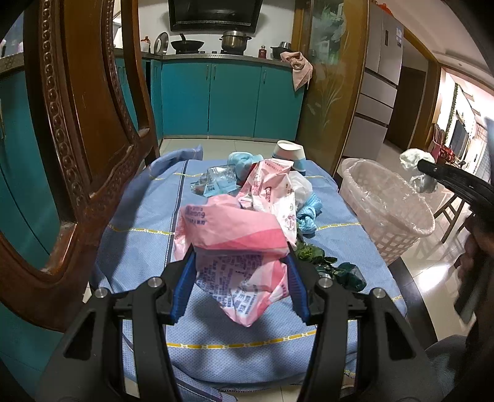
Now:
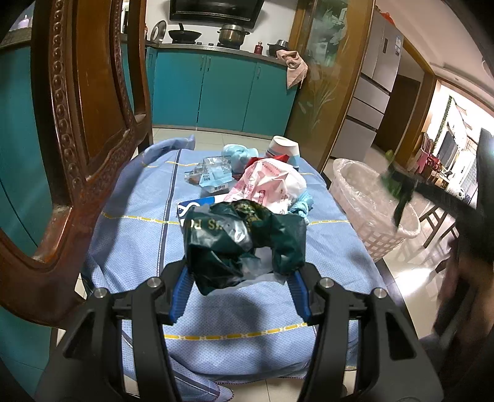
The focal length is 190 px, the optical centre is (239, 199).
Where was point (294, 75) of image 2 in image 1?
[300, 76]
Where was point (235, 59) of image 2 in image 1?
[239, 65]
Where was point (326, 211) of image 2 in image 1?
[336, 214]
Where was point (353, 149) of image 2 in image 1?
[366, 147]
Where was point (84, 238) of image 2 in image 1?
[91, 252]
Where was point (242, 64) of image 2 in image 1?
[248, 69]
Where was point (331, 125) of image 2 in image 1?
[341, 124]
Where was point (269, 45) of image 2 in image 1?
[272, 48]
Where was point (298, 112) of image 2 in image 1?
[307, 114]
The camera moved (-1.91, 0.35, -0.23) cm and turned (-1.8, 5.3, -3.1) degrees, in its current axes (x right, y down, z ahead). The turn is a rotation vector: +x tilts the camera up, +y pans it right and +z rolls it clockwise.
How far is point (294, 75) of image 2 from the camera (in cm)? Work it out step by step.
Same point in image 1: (300, 76)
Lens distortion: too large to triangulate
Depth ≈ 132.7 cm
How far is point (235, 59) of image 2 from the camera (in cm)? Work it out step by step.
Same point in image 1: (239, 65)
Lens distortion: too large to triangulate
Depth ≈ 125.0 cm
